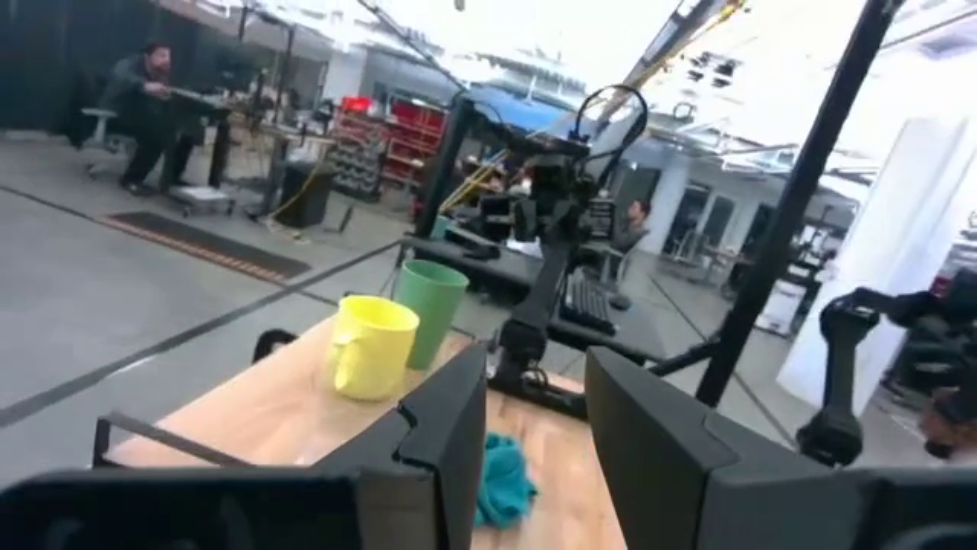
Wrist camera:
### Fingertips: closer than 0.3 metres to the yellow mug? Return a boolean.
False

